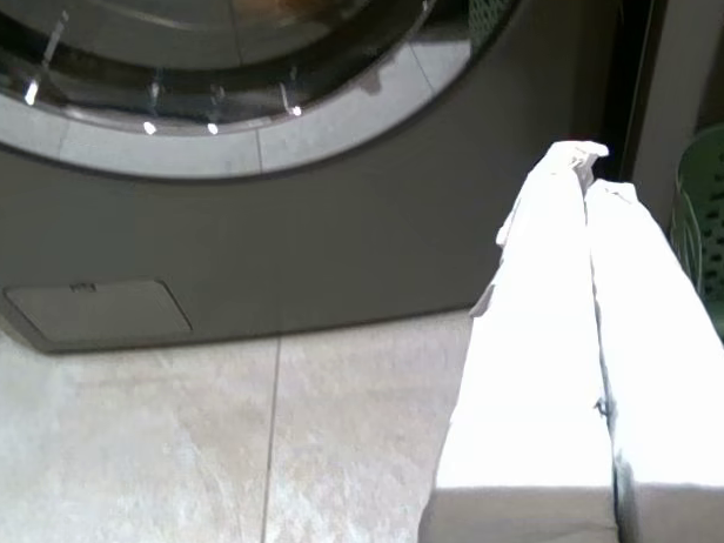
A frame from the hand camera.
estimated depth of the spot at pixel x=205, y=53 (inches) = 25.3
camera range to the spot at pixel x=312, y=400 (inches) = 35.8
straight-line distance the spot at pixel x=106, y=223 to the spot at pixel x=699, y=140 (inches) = 22.2
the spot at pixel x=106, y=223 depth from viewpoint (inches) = 30.6
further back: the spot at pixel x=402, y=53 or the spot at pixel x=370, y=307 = spot at pixel x=370, y=307
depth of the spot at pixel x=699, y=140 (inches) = 26.2
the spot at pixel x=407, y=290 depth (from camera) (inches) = 35.2
